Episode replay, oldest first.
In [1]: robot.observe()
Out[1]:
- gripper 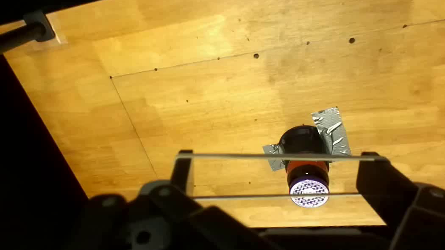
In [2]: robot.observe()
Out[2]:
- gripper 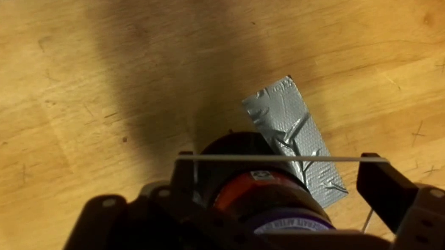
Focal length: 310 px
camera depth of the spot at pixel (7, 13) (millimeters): 238
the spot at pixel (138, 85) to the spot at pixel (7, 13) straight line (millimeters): 113
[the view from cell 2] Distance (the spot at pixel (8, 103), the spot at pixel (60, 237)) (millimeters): 124
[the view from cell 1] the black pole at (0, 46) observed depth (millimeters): 507
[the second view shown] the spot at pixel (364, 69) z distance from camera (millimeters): 268
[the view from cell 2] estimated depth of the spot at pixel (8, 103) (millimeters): 251
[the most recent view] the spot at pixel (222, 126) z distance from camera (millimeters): 268
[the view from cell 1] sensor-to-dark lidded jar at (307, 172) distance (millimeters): 515
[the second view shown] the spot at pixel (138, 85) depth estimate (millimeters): 256
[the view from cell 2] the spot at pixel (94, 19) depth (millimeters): 244
